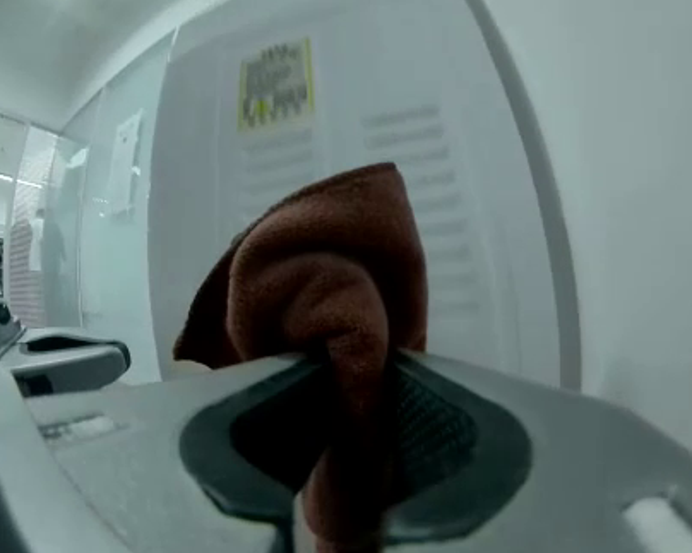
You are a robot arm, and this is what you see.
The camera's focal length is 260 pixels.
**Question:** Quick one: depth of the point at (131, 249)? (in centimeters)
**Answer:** That's 126 centimeters.

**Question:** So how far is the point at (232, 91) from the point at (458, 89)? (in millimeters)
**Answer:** Best guess: 150 millimeters.

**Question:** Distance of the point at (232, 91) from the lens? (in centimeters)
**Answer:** Roughly 14 centimeters from the viewpoint.

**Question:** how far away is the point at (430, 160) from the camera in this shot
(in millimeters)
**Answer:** Its depth is about 121 millimeters.

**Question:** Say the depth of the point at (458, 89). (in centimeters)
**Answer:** It's roughly 11 centimeters from the lens.

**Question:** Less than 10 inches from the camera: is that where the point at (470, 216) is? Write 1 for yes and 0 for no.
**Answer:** 1

